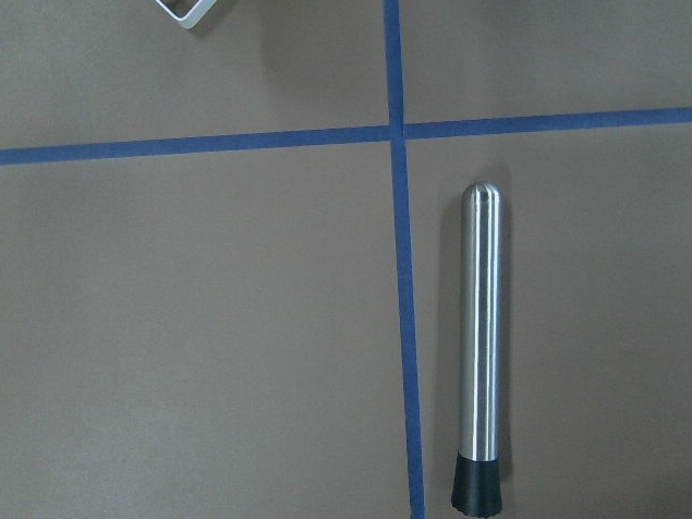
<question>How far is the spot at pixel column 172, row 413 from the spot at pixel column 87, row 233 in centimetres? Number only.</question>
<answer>13.2</answer>
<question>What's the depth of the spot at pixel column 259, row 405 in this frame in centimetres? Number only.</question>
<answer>34.1</answer>
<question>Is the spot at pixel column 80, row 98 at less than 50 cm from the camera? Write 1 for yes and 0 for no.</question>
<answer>1</answer>
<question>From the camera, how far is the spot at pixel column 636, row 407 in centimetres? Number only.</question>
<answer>33.9</answer>
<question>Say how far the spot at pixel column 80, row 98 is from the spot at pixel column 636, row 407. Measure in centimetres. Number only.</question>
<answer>41.9</answer>
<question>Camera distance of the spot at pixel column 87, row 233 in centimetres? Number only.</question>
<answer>33.3</answer>
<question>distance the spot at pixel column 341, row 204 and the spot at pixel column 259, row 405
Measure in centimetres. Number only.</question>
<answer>14.5</answer>
